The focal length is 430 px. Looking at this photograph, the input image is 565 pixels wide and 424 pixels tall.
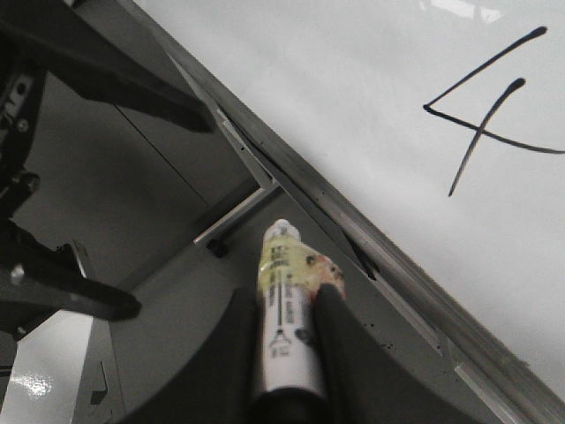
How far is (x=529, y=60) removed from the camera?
0.194 metres

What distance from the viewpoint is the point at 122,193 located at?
1.214 m

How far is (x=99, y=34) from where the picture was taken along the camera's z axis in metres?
0.157

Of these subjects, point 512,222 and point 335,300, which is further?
point 512,222

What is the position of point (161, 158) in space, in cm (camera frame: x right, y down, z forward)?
(-34.5, -12.2, 119.6)

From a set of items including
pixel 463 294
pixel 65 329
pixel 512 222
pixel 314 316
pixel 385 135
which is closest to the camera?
pixel 314 316

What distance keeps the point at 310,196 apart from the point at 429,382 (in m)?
0.898

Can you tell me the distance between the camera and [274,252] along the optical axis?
5.17 inches

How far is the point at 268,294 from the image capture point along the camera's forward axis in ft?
0.351

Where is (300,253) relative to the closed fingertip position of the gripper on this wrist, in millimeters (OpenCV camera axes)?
(4, -17, 11)

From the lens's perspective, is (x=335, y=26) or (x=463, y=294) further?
(x=335, y=26)

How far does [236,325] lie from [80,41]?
0.398 feet

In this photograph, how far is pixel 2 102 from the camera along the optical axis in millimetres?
163

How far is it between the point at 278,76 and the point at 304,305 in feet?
0.918

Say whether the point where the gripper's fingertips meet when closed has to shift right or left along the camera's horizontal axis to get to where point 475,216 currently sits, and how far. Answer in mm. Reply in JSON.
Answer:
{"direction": "right", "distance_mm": 97}

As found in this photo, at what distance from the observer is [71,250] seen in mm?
445

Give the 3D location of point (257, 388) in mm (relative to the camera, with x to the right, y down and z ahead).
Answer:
(-5, 35, 81)

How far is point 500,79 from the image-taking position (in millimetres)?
205

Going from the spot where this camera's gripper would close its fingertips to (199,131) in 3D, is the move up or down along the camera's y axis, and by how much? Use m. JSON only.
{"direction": "up", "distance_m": 0.058}

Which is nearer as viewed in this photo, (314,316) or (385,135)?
(314,316)

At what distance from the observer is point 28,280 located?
6.45 inches

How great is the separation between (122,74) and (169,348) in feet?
4.426

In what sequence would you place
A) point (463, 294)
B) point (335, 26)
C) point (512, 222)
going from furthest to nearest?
point (335, 26) → point (463, 294) → point (512, 222)

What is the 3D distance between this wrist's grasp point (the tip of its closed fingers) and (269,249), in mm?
26

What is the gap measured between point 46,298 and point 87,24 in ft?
0.328

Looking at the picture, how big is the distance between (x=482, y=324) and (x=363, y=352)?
17.9 cm

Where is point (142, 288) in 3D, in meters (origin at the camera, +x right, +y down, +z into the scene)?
(-0.497, 0.297, 1.506)
